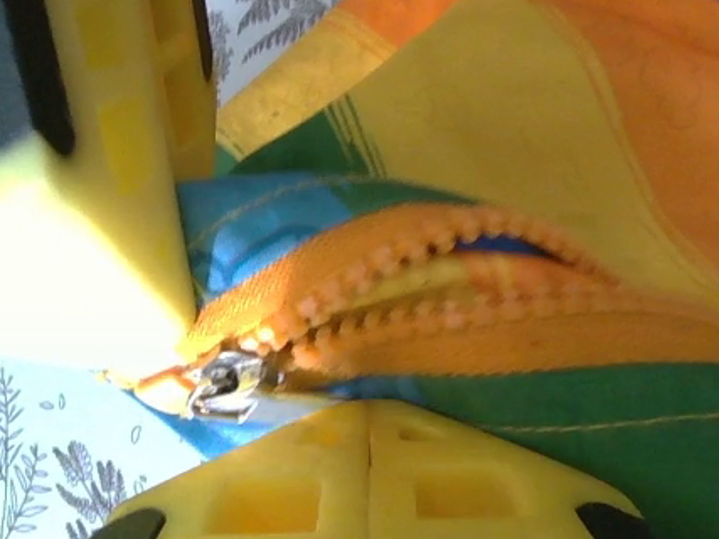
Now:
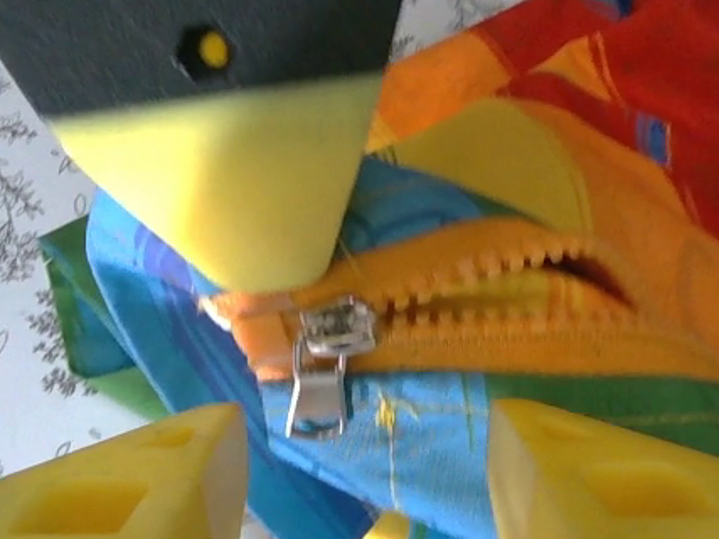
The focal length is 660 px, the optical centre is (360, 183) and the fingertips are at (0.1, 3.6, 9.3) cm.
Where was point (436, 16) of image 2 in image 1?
out of view
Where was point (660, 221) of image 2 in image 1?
[714, 81]
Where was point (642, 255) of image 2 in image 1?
[692, 131]
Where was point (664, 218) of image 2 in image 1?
out of view
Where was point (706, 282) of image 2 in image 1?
out of view
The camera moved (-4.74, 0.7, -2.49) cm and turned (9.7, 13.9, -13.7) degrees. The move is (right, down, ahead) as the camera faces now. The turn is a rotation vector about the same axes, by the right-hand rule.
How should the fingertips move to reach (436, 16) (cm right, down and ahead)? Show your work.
Same point in image 1: out of view, so can't triangulate
Depth ~ 28.2 cm
Right of the camera = (x - centre x) * depth / focal length = (436 - 360) * 28.2 / 660 = 3.2 cm
Down from the camera = (y - centre y) * depth / focal length = (16 - 183) * 28.2 / 660 = -7.1 cm
From the fingertips = (right, down, depth) - fingertips = (3.2, -7.1, 28.2) - (0.1, 3.6, 9.3) = (3.1, -10.7, 18.9) cm
Between the fingers? no
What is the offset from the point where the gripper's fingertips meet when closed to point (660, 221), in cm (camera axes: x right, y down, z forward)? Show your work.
Same point in image 1: (714, 81)
Lens distortion: small
Corrected for the turn = (714, 81) rotated by (-9.7, -13.9, 13.7) degrees = (529, 258)
Disparity in x = 529 - 660 = -131 px
Pixels from centre = 529 - 360 = 169 px
Depth = (focal length * move right - pixels from centre * move ahead) / disparity = (660 * (-4.74) - 169 * (-2.49)) / (-131) = (-3128.4 - (-420.81)) / (-131) = -2707.59 / (-131) = 20.7 cm
Right of the camera = (x - centre x) * depth / focal length = (660 - 360) * 20.7 / 660 = 9.4 cm
Down from the camera = (y - centre y) * depth / focal length = (221 - 183) * 20.7 / 660 = 1.2 cm
From the fingertips = (right, down, depth) - fingertips = (9.4, 1.2, 20.7) - (0.1, 3.6, 9.3) = (9.3, -2.4, 11.4) cm
Between the fingers? no
